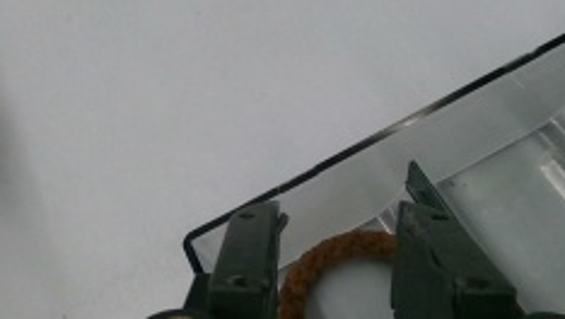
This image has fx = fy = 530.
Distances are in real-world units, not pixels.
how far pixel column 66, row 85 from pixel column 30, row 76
19 mm
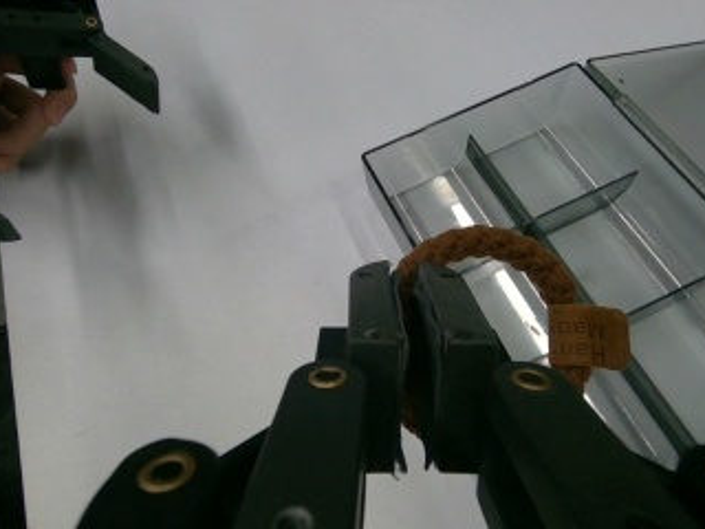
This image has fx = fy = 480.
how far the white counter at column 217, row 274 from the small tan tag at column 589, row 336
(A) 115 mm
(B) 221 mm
B
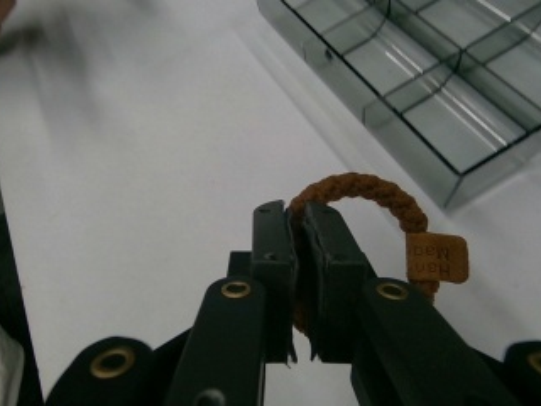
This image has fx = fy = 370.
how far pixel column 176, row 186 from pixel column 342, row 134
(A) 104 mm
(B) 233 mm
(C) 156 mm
A
